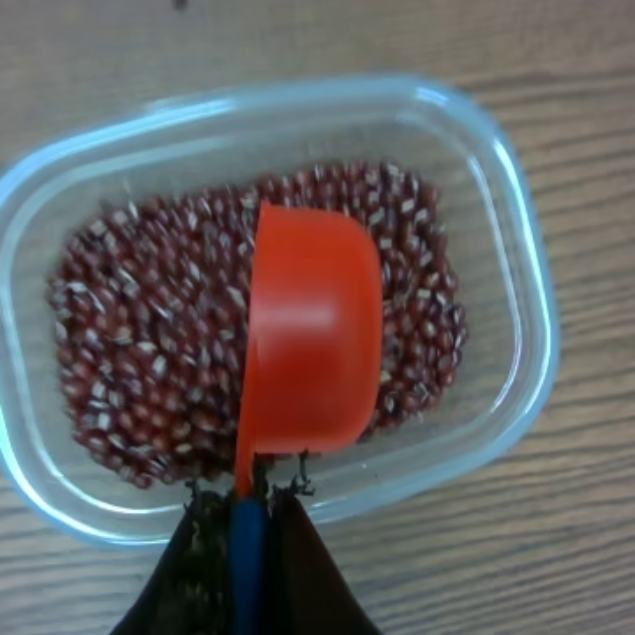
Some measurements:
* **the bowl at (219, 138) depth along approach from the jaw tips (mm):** 97
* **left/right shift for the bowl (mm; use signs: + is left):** 13
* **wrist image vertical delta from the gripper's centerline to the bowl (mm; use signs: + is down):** -49
